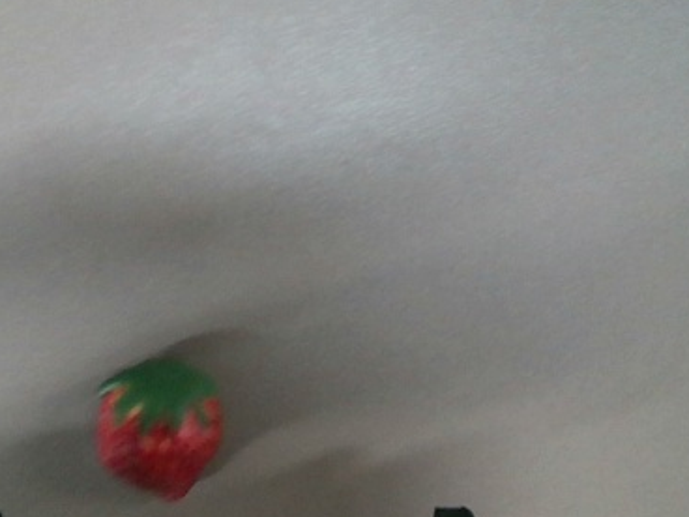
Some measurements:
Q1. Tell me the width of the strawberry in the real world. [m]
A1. Approximately 0.033m

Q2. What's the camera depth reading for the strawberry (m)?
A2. Approximately 0.173m

